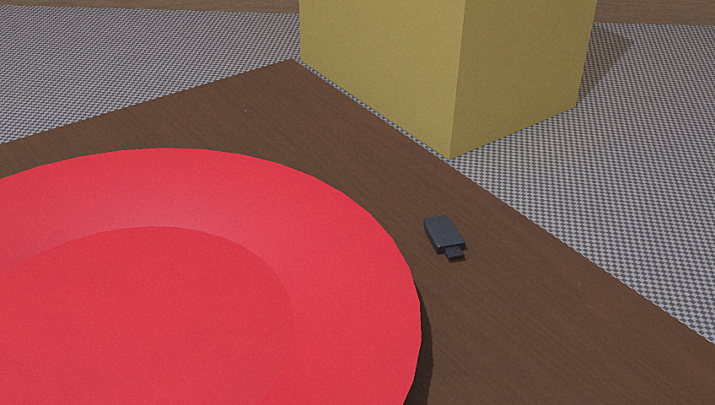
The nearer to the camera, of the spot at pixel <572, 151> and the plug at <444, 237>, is the plug at <444, 237>.
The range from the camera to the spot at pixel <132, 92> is 2388mm.
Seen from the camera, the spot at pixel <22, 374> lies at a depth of 304mm.
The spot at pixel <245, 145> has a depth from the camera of 449mm.
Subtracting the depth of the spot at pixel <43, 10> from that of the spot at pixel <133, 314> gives -2549mm.
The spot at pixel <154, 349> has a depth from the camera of 315mm.
